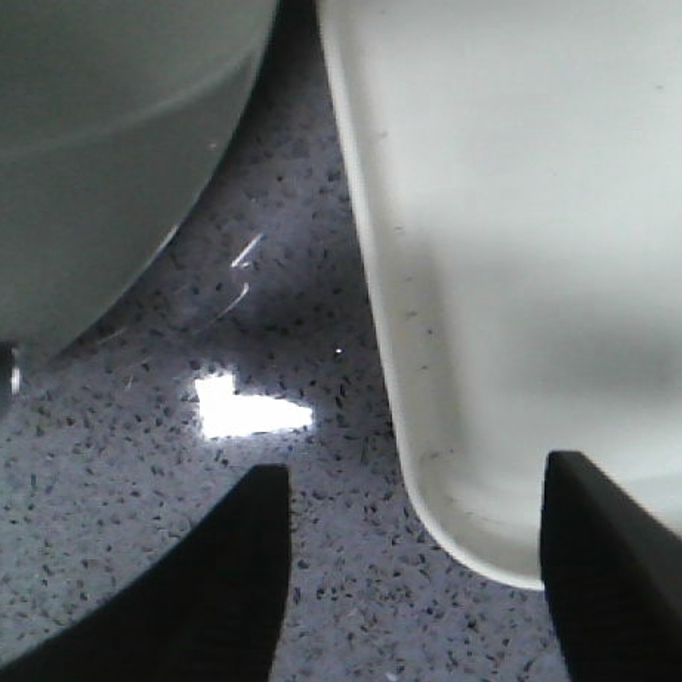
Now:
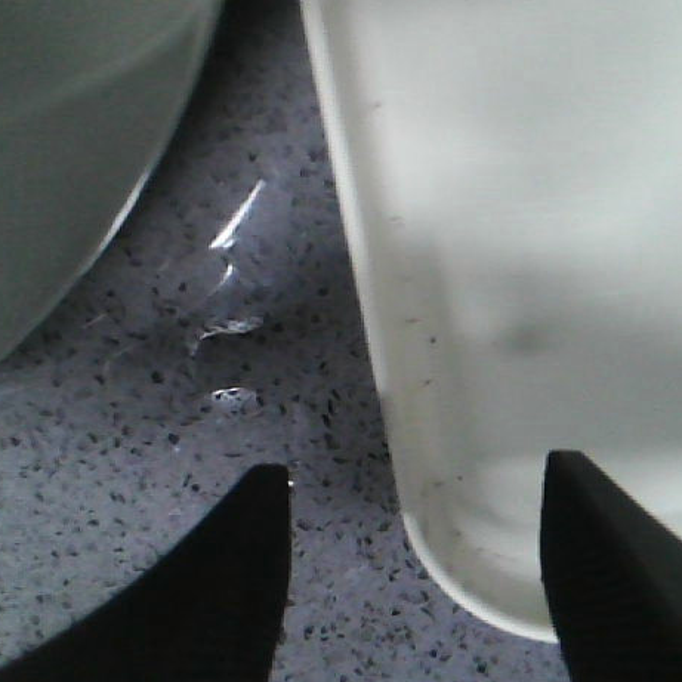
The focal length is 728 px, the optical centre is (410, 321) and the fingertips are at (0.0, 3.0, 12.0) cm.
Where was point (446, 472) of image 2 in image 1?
[441, 446]
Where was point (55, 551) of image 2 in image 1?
[100, 519]
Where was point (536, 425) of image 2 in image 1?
[517, 404]
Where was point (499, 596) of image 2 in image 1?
[487, 552]
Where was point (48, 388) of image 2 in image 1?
[101, 374]
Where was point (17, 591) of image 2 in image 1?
[65, 556]
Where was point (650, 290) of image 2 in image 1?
[611, 288]
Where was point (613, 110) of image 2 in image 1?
[579, 137]
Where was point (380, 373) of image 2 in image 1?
[386, 360]
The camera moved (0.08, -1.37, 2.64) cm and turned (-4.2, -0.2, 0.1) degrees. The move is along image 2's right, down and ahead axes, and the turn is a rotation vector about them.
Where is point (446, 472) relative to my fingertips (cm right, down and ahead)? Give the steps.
In image 1: (441, 446)
Lens distortion: small
Without the rotation = (441, 446) rotated by (4.2, 0.2, -0.1) degrees = (443, 392)
Disparity in y = 392 − 472 = -80 px
Pixels from centre = 392 − 321 = 71 px
Depth = (focal length × move down − pixels from centre × move ahead) / disparity = (728 × (-1.37) − 71 × 2.64) / (-80) = (-997.36 − 187.44) / (-80) = -1184.8 / (-80) = 14.8 cm
Right of the camera = (x − centre x) × depth / focal length = (446 − 410) × 14.8 / 728 = 0.7 cm
Down from the camera = (y − centre y) × depth / focal length = (472 − 321) × 14.8 / 728 = 3.1 cm
From the fingertips = (right, down, depth) − fingertips = (0.7, 3.1, 14.8) − (0.0, 3.0, 12.0) = (0.7, 0.1, 2.8) cm
Is that point where the fingertips would close? no
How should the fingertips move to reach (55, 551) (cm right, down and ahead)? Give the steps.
In image 1: (100, 519)
Lens distortion: small
Without the rotation = (100, 519) rotated by (4.2, 0.2, -0.1) degrees = (109, 463)
Disparity in y = 463 − 551 = -88 px
Pixels from centre = 463 − 321 = 142 px
Depth = (focal length × move down − pixels from centre × move ahead) / disparity = (728 × (-1.37) − 142 × 2.64) / (-88) = (-997.36 − 374.88) / (-88) = -1372.24 / (-88) = 15.6 cm
Right of the camera = (x − centre x) × depth / focal length = (55 − 410) × 15.6 / 728 = -7.6 cm
Down from the camera = (y − centre y) × depth / focal length = (551 − 321) × 15.6 / 728 = 4.9 cm
From the fingertips = (right, down, depth) − fingertips = (-7.6, 4.9, 15.6) − (0.0, 3.0, 12.0) = (-7.6, 1.9, 3.6) cm
Is that point where the fingertips would close? no
